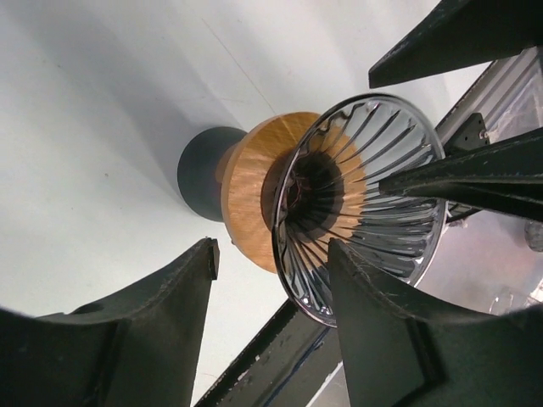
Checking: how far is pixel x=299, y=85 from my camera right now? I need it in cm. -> 34.8 cm.
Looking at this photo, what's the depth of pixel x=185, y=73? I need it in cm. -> 29.0 cm.
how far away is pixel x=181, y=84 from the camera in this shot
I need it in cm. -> 29.0 cm.
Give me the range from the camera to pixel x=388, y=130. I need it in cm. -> 16.8 cm.
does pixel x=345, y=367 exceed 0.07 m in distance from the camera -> Yes.
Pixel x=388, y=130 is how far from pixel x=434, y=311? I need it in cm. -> 11.8 cm.
